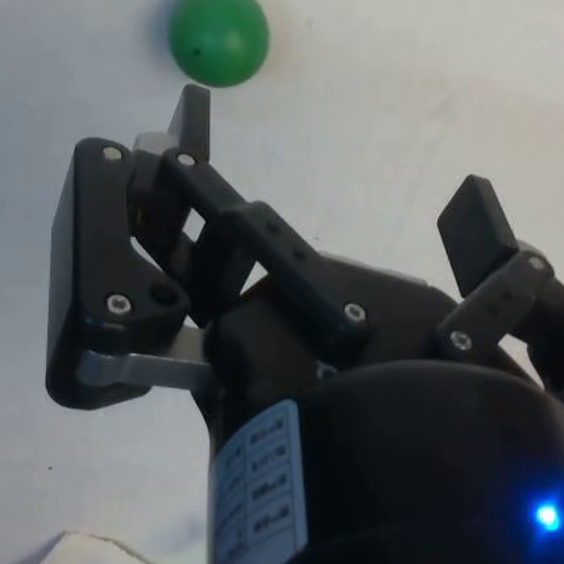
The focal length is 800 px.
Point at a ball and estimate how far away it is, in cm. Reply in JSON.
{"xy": [220, 33], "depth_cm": 33.2}
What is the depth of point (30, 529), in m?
0.651
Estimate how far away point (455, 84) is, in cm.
39.3
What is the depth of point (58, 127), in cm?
40.4
